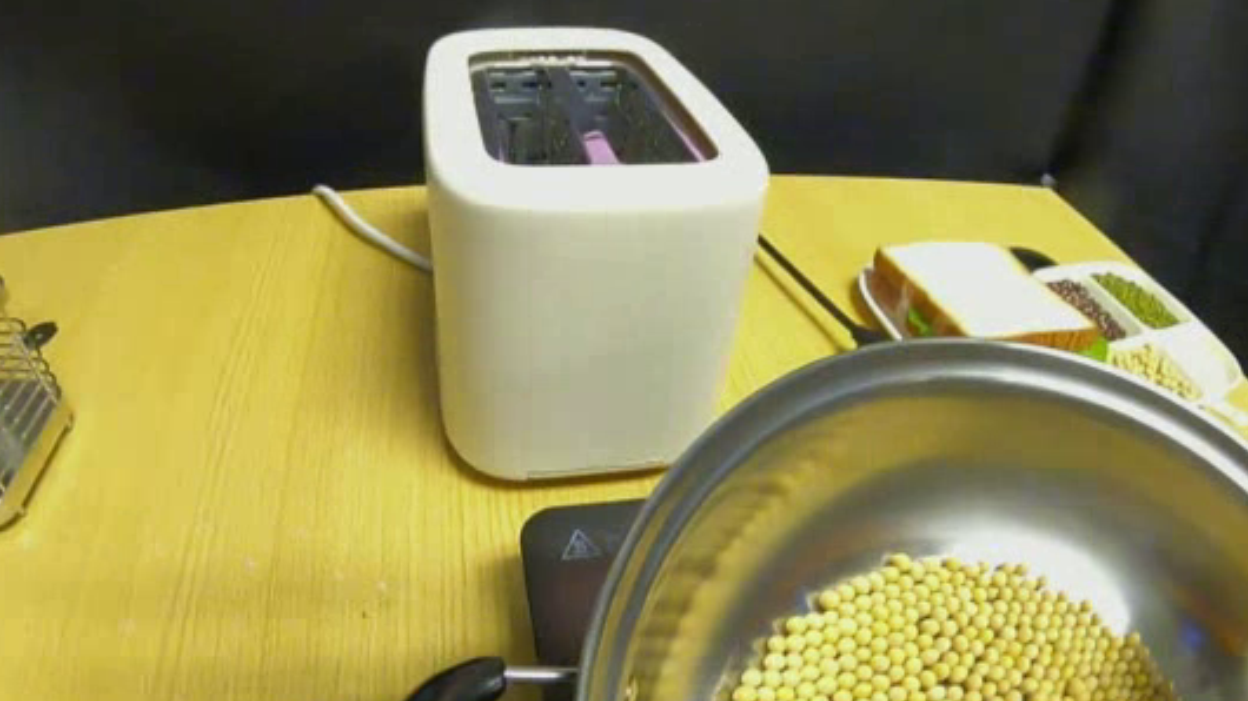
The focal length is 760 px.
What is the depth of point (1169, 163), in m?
0.64
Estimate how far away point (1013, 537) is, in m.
0.22
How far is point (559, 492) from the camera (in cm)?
34.6
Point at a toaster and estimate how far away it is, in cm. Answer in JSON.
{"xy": [592, 245], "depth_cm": 24.6}
